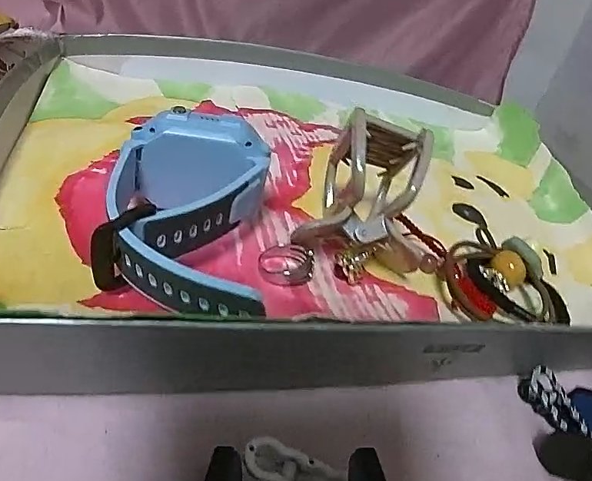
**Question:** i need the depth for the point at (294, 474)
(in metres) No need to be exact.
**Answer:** 0.12 meters.

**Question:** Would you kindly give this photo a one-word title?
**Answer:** Accessories

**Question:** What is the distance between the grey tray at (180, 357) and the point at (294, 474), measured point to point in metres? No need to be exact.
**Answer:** 0.04 meters.

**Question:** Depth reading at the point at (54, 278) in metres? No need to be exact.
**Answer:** 0.14 meters.

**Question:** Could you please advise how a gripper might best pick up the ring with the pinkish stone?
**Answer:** Pinch it gently by its band.

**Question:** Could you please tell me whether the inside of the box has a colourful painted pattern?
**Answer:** Yes, the inside of the box has a colourful painted pattern.

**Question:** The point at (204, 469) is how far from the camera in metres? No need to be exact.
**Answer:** 0.11 meters.

